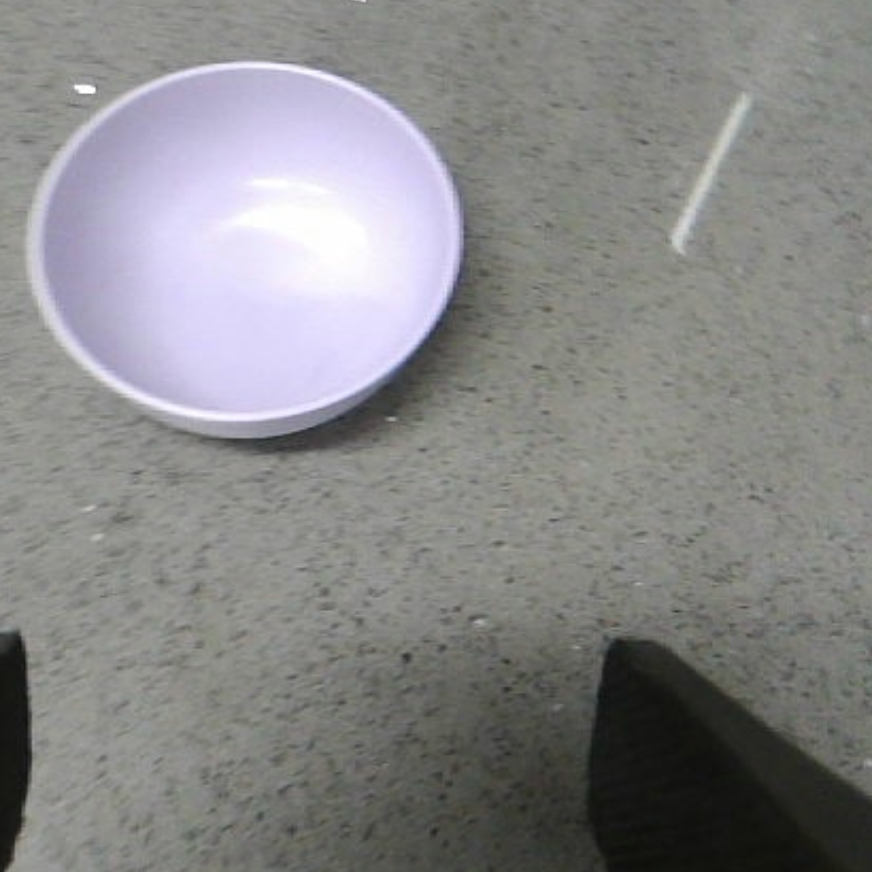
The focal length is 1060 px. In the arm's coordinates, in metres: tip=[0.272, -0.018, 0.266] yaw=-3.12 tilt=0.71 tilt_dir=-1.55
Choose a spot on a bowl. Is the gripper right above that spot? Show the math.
Bowl: at (247, 228)
Where the gripper would land: (308, 779)
Gap right in the image ≈ -0.024 m
Gap up in the image ≈ 0.188 m
Image right, in the arm's axes = (cos(yaw), sin(yaw)) = (cos(-3.12), sin(-3.12)) = (-1.000, -0.022)
Image up, in the arm's axes = (-sin(yaw), cos(yaw)) = (0.022, -1.000)
Move = gap right × image right + gap up × image up = -0.024 × (-1.000, -0.022) + 0.188 × (0.022, -1.000) = (0.028, -0.187) m
Goal = tip + move = (0.272, -0.018) + (0.028, -0.187) = (0.300, -0.205) m
Length of the move = √(0.028² + (-0.187)²) = 0.189 m
Lined up (within 0.02 m)? 0.189 ≥ 0.02, so no
